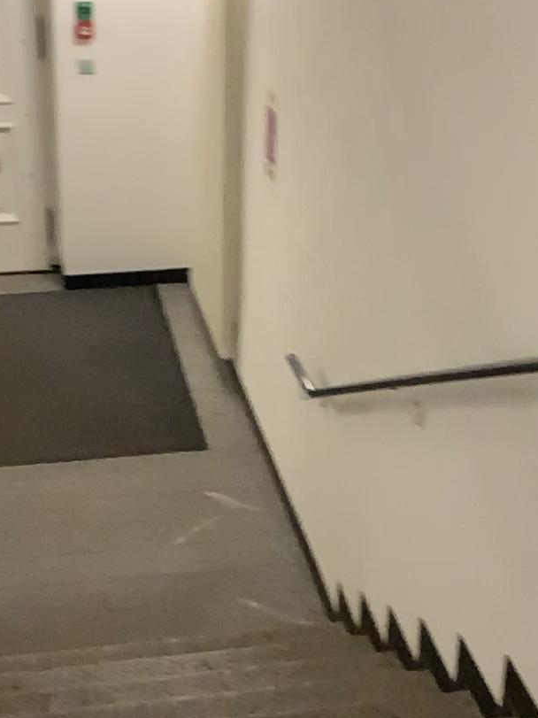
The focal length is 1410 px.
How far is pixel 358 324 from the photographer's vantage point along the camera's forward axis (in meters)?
4.29

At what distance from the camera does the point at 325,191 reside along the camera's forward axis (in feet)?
13.9

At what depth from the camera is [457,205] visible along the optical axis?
342cm

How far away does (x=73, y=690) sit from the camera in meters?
3.87

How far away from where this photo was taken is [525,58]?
2967mm

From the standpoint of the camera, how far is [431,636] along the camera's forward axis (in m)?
3.78

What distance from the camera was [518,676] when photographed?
324 centimetres

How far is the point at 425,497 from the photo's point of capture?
12.6ft

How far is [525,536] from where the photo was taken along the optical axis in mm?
3164
